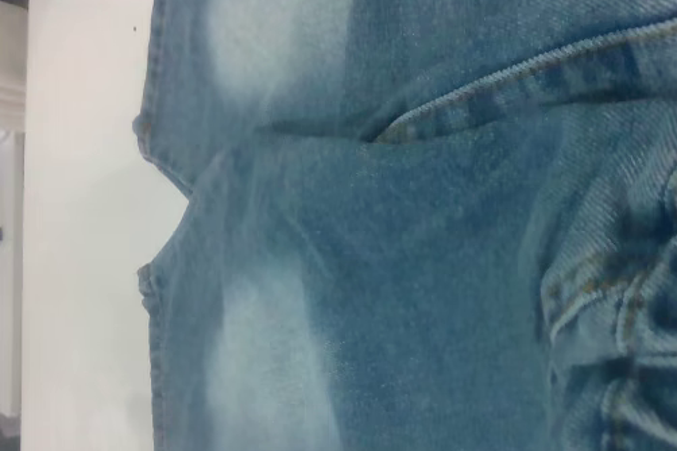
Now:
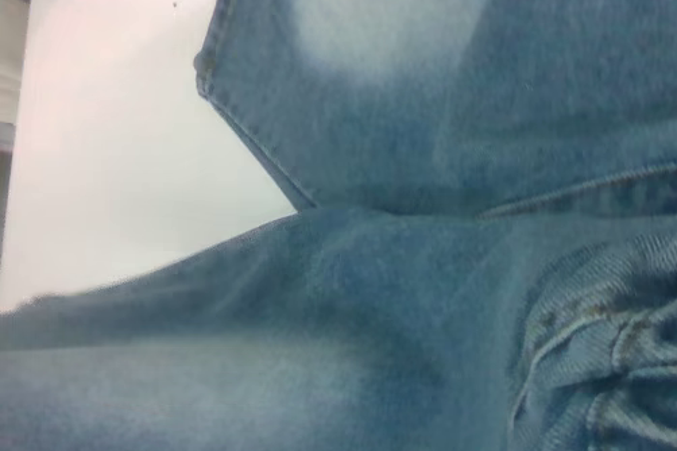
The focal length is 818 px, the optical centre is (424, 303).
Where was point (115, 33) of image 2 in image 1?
[90, 56]
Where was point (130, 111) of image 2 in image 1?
[105, 141]
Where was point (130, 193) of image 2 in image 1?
[109, 229]
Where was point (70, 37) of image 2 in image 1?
[58, 57]
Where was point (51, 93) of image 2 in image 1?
[47, 116]
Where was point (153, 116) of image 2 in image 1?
[122, 149]
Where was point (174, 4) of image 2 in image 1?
[134, 29]
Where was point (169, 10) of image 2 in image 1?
[130, 35]
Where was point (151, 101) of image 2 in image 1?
[121, 133]
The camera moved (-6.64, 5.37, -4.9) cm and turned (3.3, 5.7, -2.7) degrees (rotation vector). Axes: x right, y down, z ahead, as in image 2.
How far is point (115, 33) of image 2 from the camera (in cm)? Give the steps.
Same point in image 1: (90, 56)
Lens distortion: small
With the camera's turn undone = (90, 56) rotated by (-3.3, -5.7, 2.7) degrees = (9, 79)
Disparity in x = 9 - 115 = -106 px
Pixels from centre = 9 - 424 = -415 px
Depth = (focal length × move right - pixels from centre × move ahead) / disparity = (818 × (-6.64) - (-415) × (-4.9)) / (-106) = (-5431.52 - 2033.5) / (-106) = -7465.02 / (-106) = 70.4 cm
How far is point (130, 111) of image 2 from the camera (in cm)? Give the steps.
Same point in image 1: (105, 141)
Lens distortion: small
With the camera's turn undone = (105, 141) rotated by (-3.3, -5.7, 2.7) degrees = (18, 166)
Disparity in x = 18 - 130 = -112 px
Pixels from centre = 18 - 424 = -406 px
Depth = (focal length × move right - pixels from centre × move ahead) / disparity = (818 × (-6.64) - (-406) × (-4.9)) / (-112) = (-5431.52 - 1989.4) / (-112) = -7420.92 / (-112) = 66.3 cm
